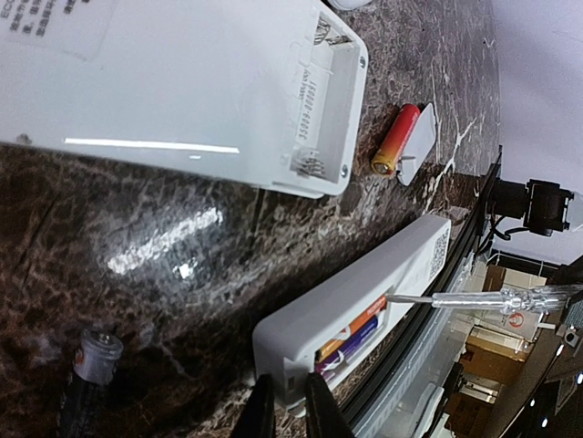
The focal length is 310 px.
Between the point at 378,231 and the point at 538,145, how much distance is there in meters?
0.659

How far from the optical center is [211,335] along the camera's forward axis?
8.4 centimetres

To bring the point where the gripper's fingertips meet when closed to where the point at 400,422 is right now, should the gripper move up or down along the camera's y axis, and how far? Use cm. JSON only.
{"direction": "down", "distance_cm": 21.2}

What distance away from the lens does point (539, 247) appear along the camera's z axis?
596mm

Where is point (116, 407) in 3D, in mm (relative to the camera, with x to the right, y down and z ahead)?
(-44, 49, 64)

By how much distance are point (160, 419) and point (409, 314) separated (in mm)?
200

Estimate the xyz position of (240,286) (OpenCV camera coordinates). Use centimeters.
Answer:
(-1.3, 1.9, 8.9)

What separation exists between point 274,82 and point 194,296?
0.182ft

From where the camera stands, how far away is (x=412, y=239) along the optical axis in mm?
145

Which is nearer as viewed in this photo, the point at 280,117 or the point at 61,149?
the point at 61,149

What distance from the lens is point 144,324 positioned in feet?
0.223

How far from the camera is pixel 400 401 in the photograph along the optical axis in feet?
0.913

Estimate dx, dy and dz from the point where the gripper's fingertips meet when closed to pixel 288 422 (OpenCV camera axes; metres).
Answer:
(0.000, 0.042, 0.035)

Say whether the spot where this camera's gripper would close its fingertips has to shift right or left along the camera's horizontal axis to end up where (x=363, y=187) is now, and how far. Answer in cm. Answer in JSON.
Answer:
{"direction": "right", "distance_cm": 3.2}

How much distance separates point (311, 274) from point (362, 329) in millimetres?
29

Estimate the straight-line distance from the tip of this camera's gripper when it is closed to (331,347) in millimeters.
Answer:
19

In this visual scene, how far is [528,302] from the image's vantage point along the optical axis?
0.355 feet

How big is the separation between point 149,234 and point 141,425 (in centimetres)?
5.7

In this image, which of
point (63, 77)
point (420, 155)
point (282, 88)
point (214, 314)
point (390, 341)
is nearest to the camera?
point (63, 77)

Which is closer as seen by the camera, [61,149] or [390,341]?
[61,149]

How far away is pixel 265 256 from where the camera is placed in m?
0.094

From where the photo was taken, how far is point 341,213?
4.73 inches

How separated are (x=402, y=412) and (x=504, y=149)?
595mm

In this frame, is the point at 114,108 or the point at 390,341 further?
the point at 390,341

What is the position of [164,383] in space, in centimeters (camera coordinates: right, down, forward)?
(-3.3, 4.5, 7.4)

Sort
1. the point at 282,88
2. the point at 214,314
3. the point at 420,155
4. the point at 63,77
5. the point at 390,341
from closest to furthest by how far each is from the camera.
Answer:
the point at 63,77
the point at 282,88
the point at 214,314
the point at 420,155
the point at 390,341

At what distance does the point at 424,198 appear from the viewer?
19.5cm
